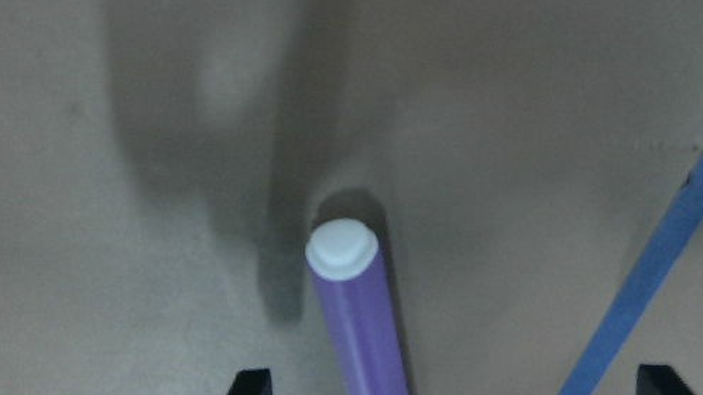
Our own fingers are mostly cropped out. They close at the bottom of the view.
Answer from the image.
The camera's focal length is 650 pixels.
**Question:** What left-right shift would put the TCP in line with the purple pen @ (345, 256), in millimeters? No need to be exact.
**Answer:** left: 24

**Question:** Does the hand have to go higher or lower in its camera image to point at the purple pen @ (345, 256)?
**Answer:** up

